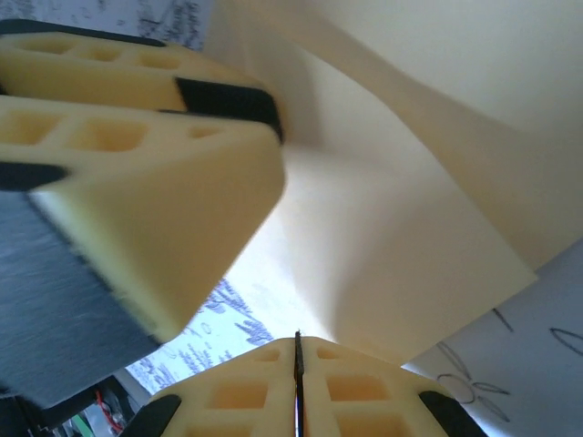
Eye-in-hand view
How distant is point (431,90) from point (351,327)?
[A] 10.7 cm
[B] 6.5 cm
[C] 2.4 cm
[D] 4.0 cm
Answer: [B] 6.5 cm
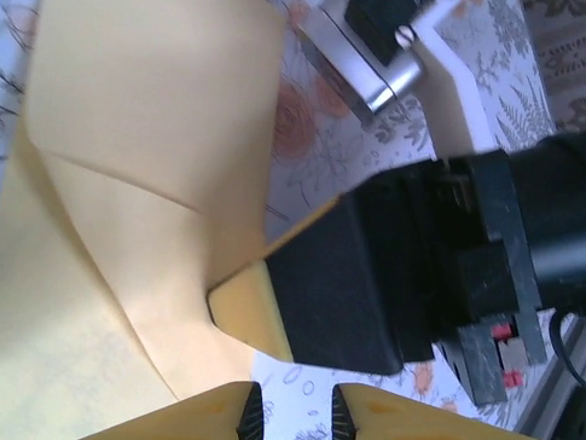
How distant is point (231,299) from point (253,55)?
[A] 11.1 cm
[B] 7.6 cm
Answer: [A] 11.1 cm
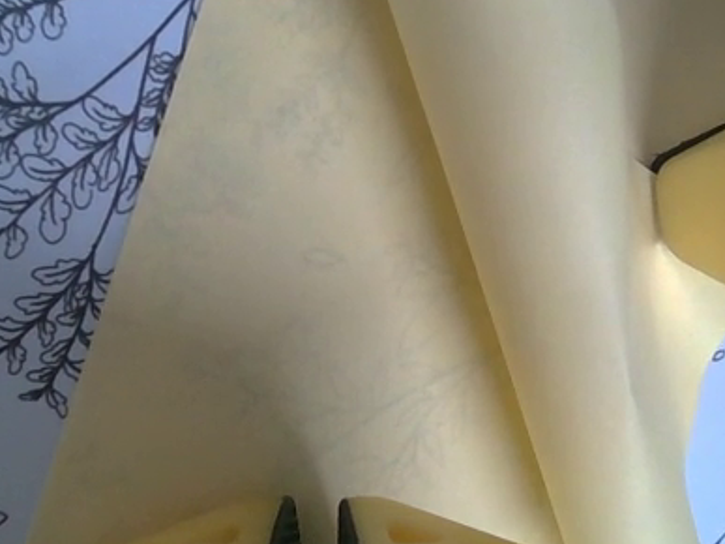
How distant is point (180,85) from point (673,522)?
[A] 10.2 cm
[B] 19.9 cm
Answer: [A] 10.2 cm
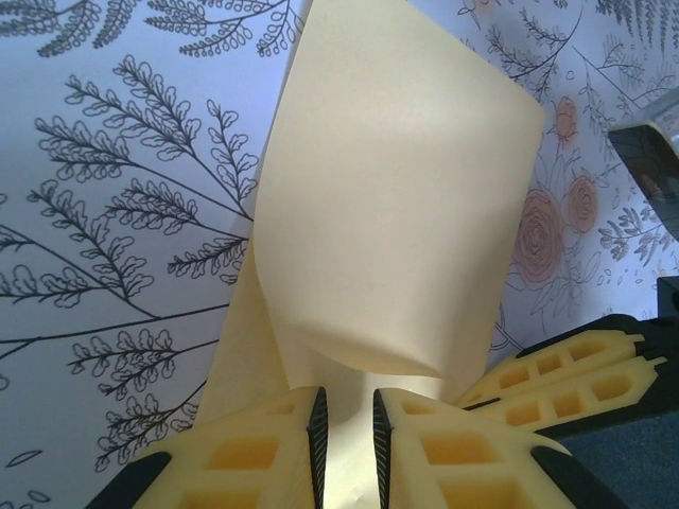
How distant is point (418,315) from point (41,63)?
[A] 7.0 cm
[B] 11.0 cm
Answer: [B] 11.0 cm
